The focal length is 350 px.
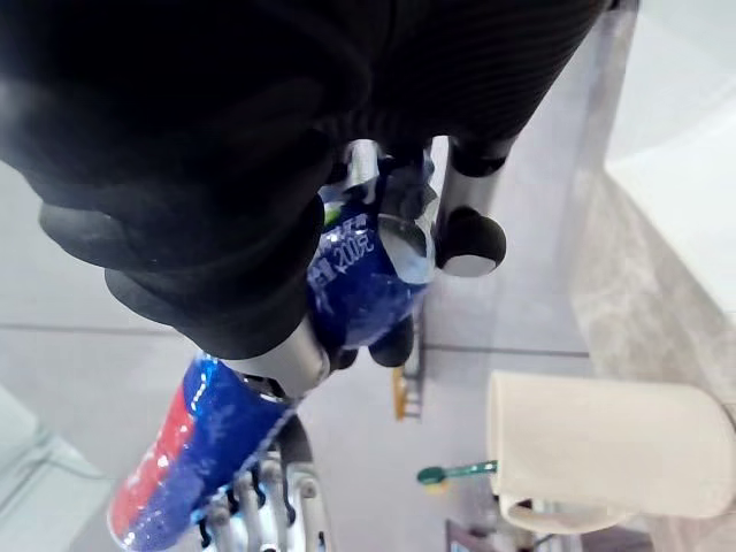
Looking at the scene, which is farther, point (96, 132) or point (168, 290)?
point (168, 290)

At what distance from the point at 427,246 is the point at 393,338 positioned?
44 mm

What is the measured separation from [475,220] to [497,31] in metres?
0.067

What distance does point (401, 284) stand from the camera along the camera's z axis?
0.354ft

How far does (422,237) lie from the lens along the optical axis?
0.108m

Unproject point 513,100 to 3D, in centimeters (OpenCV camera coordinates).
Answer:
(3.4, -4.2, 7.7)

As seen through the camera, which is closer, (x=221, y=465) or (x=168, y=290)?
(x=168, y=290)

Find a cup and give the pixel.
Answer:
(598, 443)

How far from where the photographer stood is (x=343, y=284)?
0.107 meters

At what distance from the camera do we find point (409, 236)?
107mm

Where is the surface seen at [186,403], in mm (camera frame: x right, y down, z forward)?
(-62, 41, 127)

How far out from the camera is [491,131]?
0.087 metres

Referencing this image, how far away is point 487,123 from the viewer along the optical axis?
0.084m

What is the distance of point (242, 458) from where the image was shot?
14.2 centimetres

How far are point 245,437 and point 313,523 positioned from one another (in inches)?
2.17

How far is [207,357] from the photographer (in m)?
0.119

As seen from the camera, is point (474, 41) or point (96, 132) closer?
point (96, 132)

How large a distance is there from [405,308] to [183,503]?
129mm
